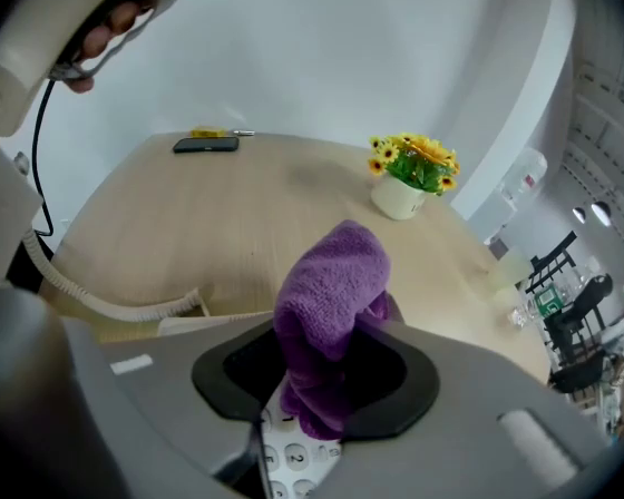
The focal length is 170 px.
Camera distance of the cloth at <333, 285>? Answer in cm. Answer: approx. 8.8cm
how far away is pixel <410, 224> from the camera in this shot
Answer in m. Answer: approx. 0.337m
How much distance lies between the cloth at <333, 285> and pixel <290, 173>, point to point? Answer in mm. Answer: approx. 333mm
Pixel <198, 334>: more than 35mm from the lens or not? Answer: yes
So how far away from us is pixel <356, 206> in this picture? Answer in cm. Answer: approx. 32.8cm
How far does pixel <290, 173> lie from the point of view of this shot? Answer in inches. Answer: approx. 13.9in
